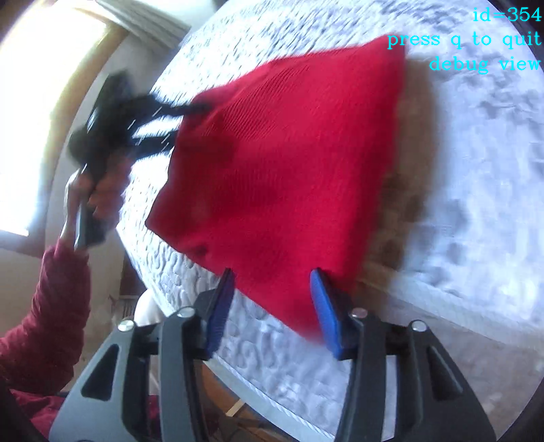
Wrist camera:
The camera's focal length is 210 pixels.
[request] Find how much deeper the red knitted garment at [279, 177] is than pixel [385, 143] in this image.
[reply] about 3.3cm
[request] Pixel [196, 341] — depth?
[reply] about 6.4cm
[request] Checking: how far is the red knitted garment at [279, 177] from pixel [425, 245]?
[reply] about 11.4cm
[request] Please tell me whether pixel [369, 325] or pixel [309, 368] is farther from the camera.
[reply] pixel [309, 368]
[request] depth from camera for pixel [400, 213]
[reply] about 12.6cm
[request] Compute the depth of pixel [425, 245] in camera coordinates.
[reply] about 11.1cm
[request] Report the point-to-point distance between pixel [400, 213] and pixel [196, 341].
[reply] about 14.1cm
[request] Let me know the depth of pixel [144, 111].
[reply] about 16.7cm
